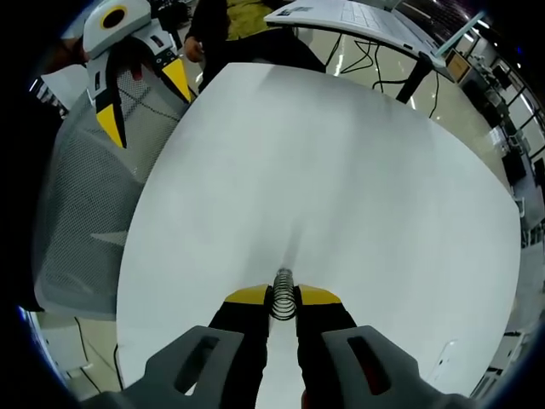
viewer distance to point (174, 84) = 115 millimetres
closer: the spring at pixel (283, 302) or point (203, 233) = the spring at pixel (283, 302)
viewer distance to point (143, 204) = 209 millimetres
point (265, 164) camera range = 221 millimetres
point (278, 325) depth value = 171 millimetres
line length point (323, 151) to the spring at pixel (283, 302) = 191 millimetres
